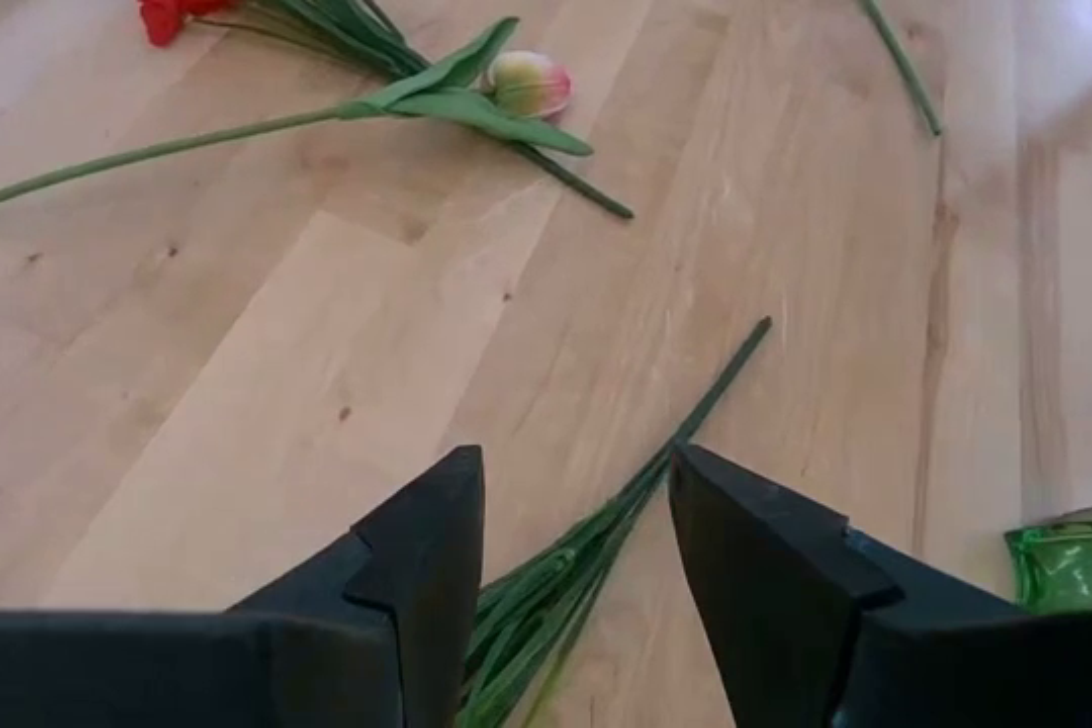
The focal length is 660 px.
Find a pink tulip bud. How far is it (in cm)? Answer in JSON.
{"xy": [524, 79], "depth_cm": 30.8}
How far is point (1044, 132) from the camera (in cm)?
40.2
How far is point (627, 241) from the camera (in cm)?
30.9
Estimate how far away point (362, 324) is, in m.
0.267
